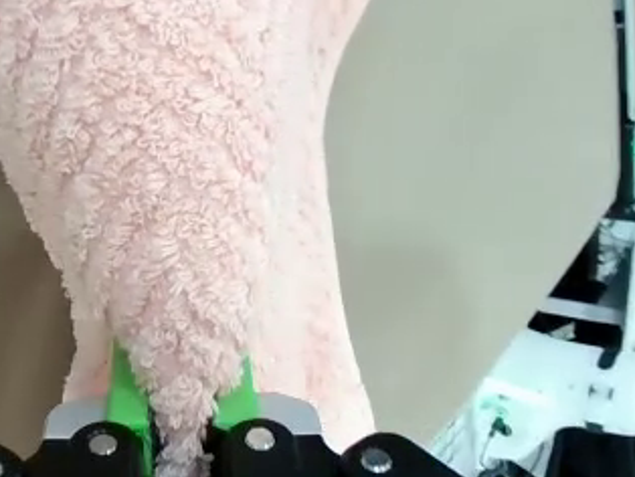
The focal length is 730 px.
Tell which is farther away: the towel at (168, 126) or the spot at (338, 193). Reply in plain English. In terms of distance to the camera, between the towel at (168, 126) and the spot at (338, 193) the larger belongs to the spot at (338, 193).
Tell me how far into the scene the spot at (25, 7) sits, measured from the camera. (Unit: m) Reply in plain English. In camera coordinates, the spot at (25, 7) has a depth of 0.12 meters.
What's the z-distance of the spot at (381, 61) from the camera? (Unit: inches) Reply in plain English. The spot at (381, 61) sits 16 inches from the camera.
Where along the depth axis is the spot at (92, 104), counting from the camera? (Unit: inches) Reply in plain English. The spot at (92, 104) appears at a camera distance of 5 inches.
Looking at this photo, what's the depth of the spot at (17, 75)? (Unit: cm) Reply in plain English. The spot at (17, 75) has a depth from the camera of 13 centimeters.
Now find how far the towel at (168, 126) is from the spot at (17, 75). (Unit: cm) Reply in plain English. Measured point to point, the spot at (17, 75) and the towel at (168, 126) are 3 centimeters apart.
